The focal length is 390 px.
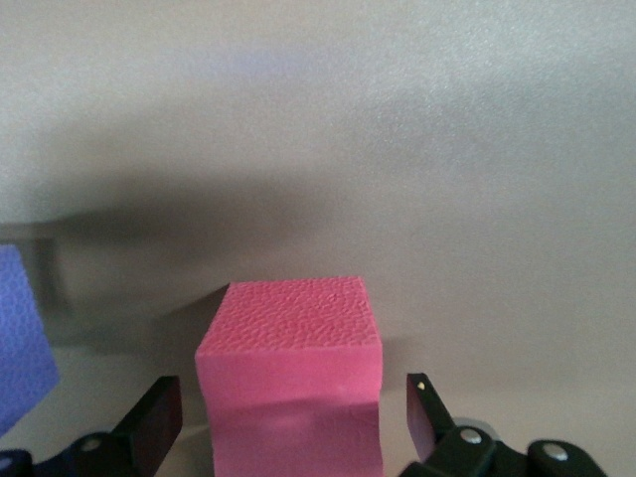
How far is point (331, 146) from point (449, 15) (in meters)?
0.068

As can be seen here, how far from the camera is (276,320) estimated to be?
0.441ft

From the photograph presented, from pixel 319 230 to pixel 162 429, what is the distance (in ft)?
0.317

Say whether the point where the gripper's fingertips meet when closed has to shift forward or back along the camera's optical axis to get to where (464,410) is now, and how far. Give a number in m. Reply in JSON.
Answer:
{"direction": "forward", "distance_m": 0.033}

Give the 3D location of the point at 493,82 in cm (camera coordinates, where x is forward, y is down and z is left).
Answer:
(15.7, -6.4, -7.1)

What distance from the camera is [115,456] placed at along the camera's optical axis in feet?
0.320

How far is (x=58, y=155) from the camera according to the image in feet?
0.526

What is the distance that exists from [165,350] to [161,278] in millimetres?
37

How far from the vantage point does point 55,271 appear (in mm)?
173

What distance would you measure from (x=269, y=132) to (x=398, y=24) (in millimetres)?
66

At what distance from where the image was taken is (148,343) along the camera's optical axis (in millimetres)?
183

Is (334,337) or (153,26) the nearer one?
(334,337)

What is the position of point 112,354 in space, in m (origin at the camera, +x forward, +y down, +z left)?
(0.184, 0.055, 0.100)

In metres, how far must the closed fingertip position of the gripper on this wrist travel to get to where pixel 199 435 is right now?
0.074

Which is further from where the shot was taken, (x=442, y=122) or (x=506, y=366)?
(x=506, y=366)

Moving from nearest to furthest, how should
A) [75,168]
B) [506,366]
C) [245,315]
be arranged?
1. [245,315]
2. [75,168]
3. [506,366]

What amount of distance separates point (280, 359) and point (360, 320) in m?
0.031

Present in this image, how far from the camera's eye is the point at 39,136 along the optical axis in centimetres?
15.8

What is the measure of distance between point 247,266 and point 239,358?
0.215 feet

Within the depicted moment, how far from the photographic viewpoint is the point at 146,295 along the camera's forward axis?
0.581 feet

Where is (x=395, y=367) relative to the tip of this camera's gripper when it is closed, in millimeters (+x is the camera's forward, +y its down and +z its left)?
(26, 3, -48)

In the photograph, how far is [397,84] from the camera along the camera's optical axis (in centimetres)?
15.6

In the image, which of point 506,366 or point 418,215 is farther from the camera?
point 506,366

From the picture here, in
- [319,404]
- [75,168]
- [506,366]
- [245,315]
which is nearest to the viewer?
[319,404]

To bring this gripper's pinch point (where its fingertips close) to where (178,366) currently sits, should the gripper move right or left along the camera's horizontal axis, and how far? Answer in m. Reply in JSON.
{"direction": "left", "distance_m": 0.058}

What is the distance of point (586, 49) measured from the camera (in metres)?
0.154

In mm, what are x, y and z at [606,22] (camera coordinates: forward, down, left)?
(152, -86, -114)
